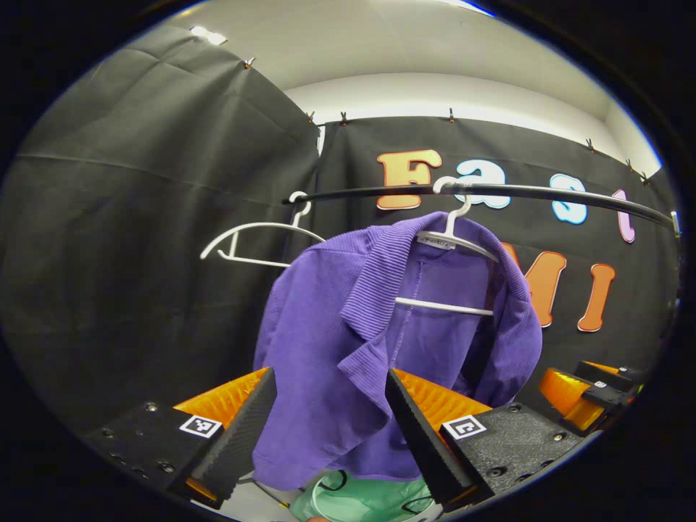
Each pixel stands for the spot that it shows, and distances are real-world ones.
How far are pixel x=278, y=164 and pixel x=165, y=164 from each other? Just about 47.1 centimetres.
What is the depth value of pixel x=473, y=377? The camera is 29.9 centimetres from pixel x=473, y=377.
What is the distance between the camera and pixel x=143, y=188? I'd say 34.2 centimetres.
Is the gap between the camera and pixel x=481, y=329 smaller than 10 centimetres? no
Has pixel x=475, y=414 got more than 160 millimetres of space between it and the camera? no
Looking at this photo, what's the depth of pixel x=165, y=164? Its depth is about 37.9 centimetres.
